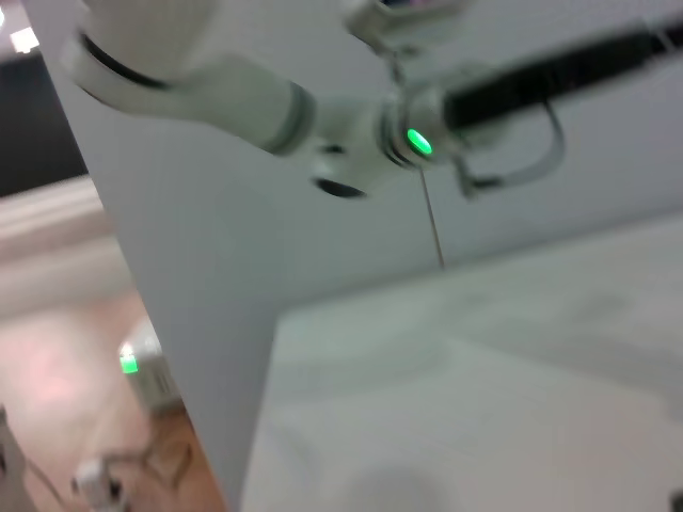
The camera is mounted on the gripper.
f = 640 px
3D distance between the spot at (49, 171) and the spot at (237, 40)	387.6cm
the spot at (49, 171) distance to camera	413.4cm
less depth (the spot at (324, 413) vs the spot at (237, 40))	the spot at (324, 413)
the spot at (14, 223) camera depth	412.7cm
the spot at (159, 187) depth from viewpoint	75.3cm
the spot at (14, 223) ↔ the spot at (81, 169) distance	54.3cm
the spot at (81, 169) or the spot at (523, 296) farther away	the spot at (81, 169)
